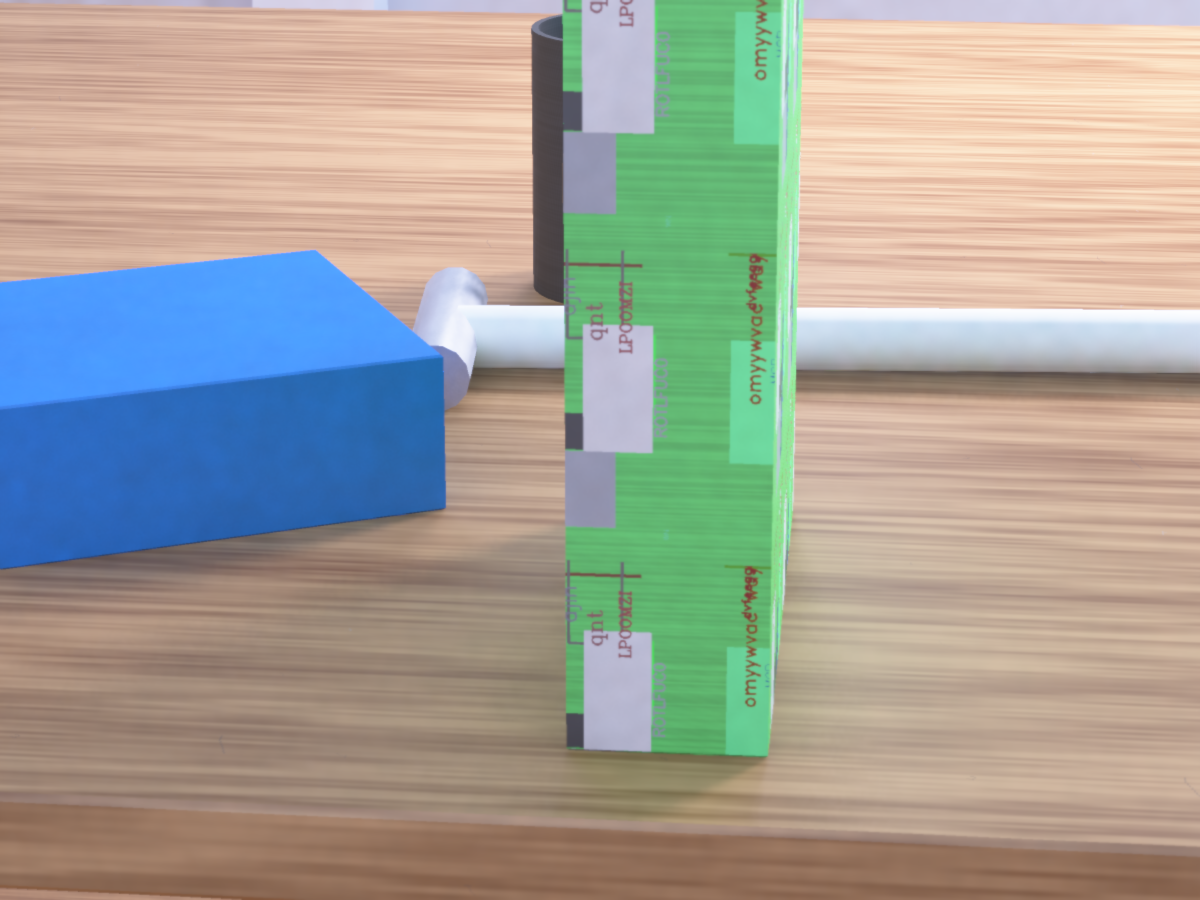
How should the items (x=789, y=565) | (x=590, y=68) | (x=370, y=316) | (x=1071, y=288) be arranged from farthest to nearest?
(x=1071, y=288)
(x=370, y=316)
(x=789, y=565)
(x=590, y=68)

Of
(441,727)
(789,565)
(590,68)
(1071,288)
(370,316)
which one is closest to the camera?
(590,68)

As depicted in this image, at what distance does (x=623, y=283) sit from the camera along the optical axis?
0.85 metres

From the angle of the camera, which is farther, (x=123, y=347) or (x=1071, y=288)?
(x=1071, y=288)

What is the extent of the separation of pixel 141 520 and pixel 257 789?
197 mm

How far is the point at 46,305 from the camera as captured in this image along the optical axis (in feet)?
3.70

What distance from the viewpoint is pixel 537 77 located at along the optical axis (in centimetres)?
131.4

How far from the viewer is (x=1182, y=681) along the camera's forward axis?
0.94 m

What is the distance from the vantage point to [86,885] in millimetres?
876

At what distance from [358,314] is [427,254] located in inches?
11.52

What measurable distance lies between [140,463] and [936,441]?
30.3cm

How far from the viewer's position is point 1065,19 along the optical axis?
11.996 ft

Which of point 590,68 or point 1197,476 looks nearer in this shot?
point 590,68

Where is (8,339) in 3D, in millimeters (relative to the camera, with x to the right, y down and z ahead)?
(-207, -39, 1088)

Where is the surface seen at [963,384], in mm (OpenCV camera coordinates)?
(143, -26, 1224)

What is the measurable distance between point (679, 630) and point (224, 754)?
136mm

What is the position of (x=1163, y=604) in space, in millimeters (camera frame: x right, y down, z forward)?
(182, 50, 1004)

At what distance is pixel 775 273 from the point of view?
0.84 metres

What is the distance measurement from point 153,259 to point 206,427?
0.37 meters

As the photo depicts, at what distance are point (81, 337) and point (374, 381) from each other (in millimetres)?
109

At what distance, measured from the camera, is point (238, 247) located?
55.82 inches

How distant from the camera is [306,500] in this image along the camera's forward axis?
1.07 meters

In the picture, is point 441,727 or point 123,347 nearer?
point 441,727
